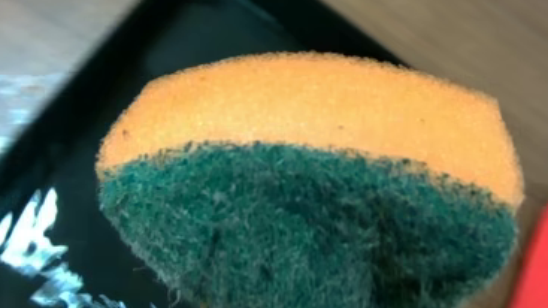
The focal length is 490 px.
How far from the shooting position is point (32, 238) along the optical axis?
9.59 inches

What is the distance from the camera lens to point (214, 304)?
0.236ft

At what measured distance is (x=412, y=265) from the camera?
0.068 m

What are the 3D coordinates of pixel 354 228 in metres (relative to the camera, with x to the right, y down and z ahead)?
(0.011, 0.010, 0.063)

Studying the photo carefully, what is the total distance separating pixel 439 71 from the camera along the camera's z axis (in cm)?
34.8

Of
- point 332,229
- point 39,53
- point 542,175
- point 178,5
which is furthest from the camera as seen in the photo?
point 542,175

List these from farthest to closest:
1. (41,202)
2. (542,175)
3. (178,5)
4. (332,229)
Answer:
(542,175) > (178,5) > (41,202) > (332,229)

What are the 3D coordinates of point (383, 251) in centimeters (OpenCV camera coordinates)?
(1.5, 1.4, 6.6)

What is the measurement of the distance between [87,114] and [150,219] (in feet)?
0.707

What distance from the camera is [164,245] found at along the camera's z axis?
7.1cm

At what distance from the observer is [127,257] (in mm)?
253

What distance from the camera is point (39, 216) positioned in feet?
0.810

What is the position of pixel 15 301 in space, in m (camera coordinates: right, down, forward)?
(-0.121, 0.069, 0.235)

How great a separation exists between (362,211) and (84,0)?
27.3 centimetres

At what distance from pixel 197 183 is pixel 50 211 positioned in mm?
216

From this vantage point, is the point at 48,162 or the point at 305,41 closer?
the point at 48,162

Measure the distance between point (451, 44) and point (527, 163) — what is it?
106 millimetres

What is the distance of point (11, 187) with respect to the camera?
24.2cm

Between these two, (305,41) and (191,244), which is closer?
(191,244)

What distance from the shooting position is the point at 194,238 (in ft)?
0.222

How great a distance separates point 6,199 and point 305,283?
0.729 ft

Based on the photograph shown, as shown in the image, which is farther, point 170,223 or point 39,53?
point 39,53

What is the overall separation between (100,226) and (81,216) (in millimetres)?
11
